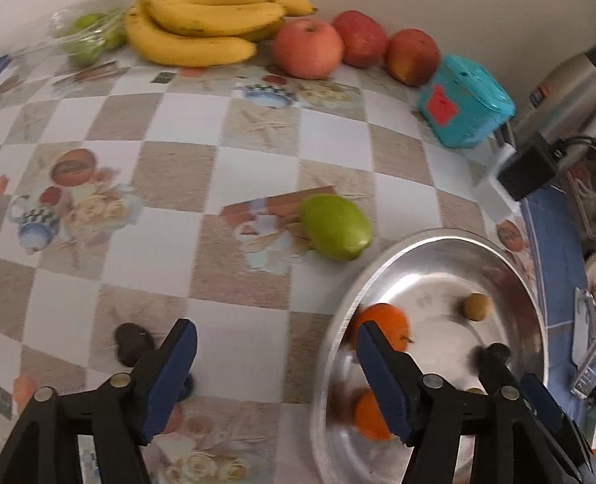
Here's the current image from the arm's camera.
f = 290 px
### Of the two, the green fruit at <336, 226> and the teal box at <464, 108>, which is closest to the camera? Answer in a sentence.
Out of the green fruit at <336, 226> and the teal box at <464, 108>, closest to the camera is the green fruit.

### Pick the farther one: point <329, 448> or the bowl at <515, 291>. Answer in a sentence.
Of point <329, 448> and the bowl at <515, 291>, the one farther from the camera is the bowl at <515, 291>.

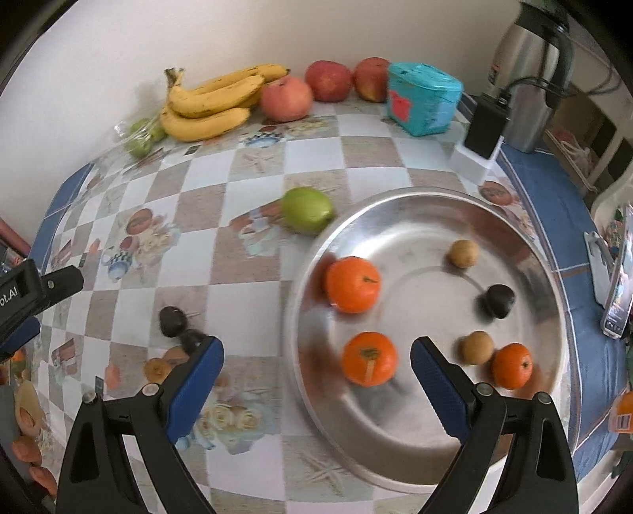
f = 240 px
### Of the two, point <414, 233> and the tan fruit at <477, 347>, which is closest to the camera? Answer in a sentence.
Out of point <414, 233> and the tan fruit at <477, 347>, closest to the camera is the tan fruit at <477, 347>.

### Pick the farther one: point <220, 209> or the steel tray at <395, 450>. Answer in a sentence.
Of point <220, 209> and the steel tray at <395, 450>, the one farther from the camera is point <220, 209>.

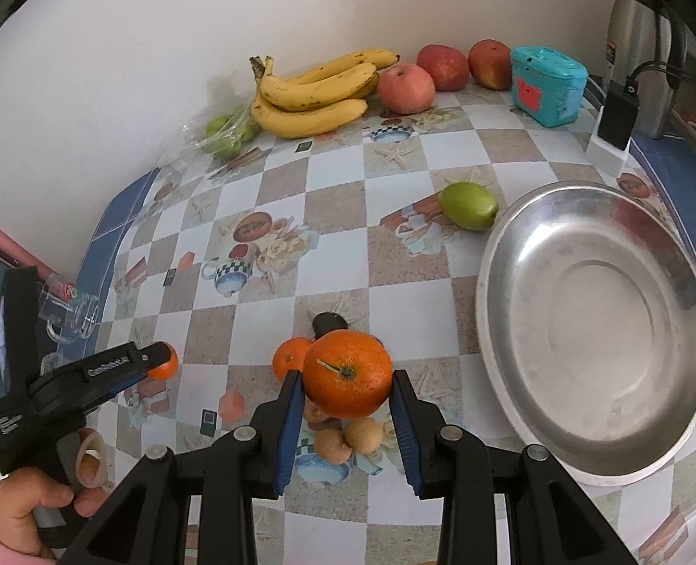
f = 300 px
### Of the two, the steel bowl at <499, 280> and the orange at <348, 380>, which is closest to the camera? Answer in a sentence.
Out of the steel bowl at <499, 280> and the orange at <348, 380>, closest to the camera is the orange.

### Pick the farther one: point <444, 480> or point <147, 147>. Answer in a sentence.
Of point <444, 480> and point <147, 147>, the one farther from the camera is point <147, 147>.

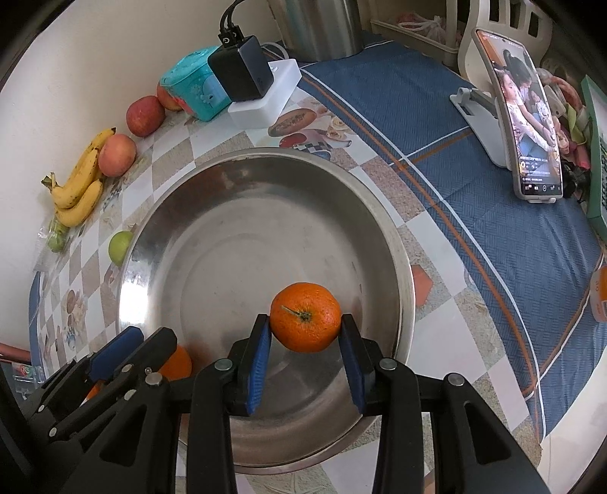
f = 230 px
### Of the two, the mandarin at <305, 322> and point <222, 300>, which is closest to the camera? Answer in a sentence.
Out of the mandarin at <305, 322> and point <222, 300>, closest to the camera is the mandarin at <305, 322>.

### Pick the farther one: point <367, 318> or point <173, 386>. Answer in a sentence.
Of point <367, 318> and point <173, 386>, the one farther from the camera is point <367, 318>.

